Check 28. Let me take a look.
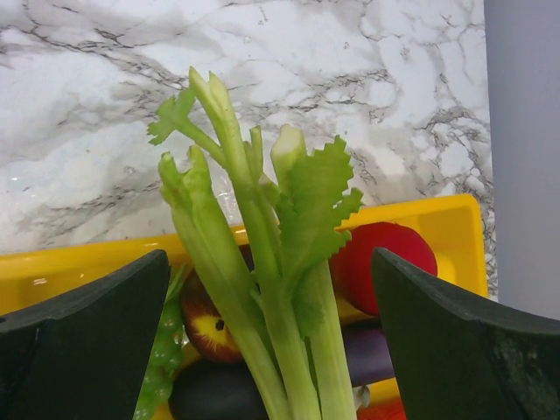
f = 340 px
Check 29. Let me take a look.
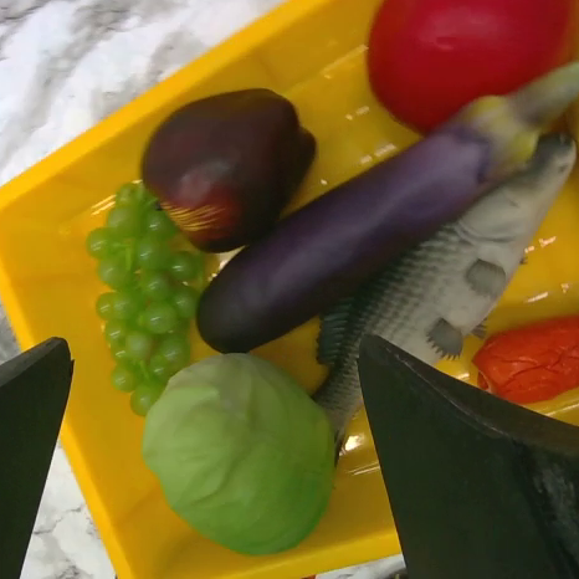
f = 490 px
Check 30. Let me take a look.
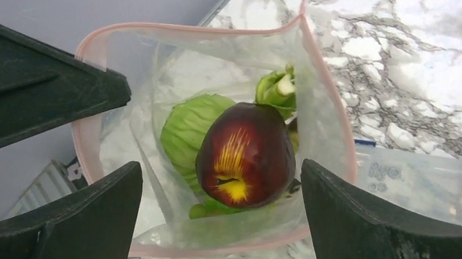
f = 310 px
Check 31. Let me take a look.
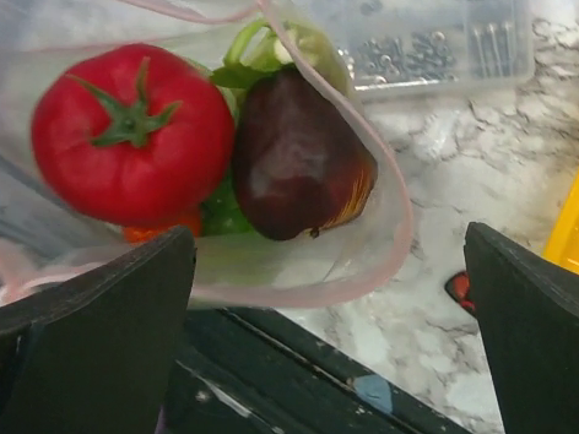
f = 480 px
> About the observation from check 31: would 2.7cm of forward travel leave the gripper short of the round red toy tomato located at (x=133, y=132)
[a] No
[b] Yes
b
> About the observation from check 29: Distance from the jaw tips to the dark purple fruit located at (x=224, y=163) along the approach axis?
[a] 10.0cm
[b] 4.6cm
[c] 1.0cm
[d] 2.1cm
a
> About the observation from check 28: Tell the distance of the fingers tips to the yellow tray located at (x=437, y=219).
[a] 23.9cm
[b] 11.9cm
a
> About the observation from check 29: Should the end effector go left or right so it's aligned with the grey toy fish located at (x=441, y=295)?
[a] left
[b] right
b
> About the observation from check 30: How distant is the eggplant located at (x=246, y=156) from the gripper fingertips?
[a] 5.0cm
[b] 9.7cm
a
